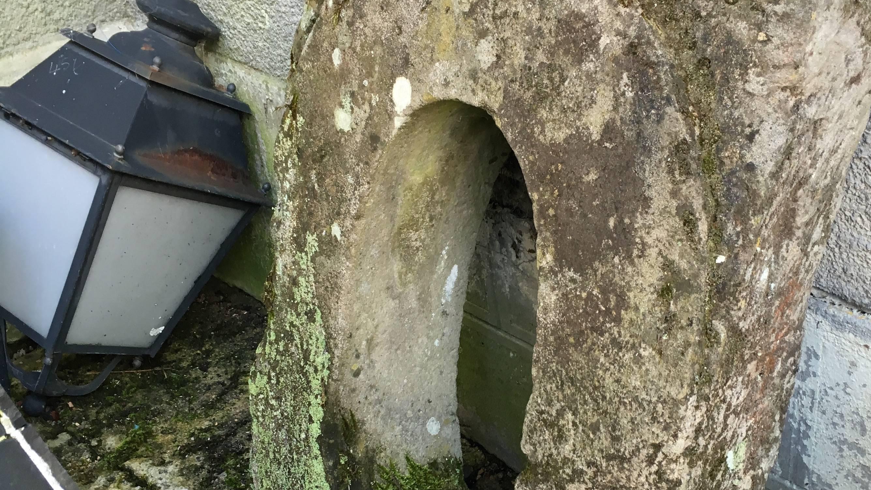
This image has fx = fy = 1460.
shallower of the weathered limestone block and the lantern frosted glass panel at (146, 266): the weathered limestone block
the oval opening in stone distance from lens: 1.39 metres
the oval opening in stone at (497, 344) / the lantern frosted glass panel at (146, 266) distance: 0.38 metres
